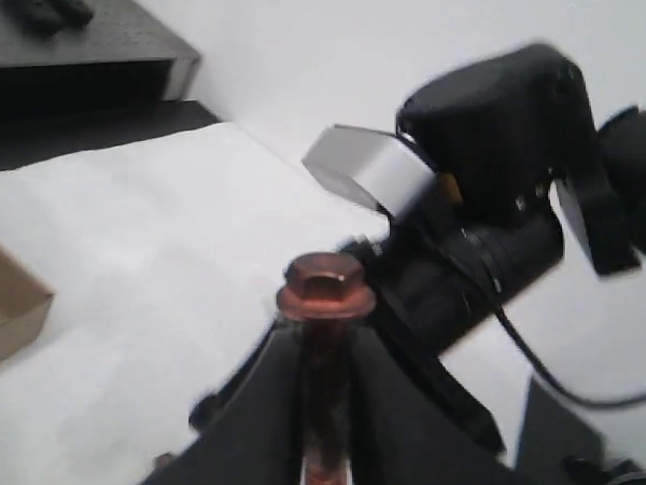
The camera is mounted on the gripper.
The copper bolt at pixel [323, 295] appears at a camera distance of 10 centimeters.
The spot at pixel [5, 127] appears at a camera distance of 55 centimeters.
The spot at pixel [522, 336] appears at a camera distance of 68 centimeters.
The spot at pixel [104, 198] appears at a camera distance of 54 centimeters.
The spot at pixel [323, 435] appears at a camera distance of 11 centimeters.
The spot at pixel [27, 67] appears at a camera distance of 54 centimeters.
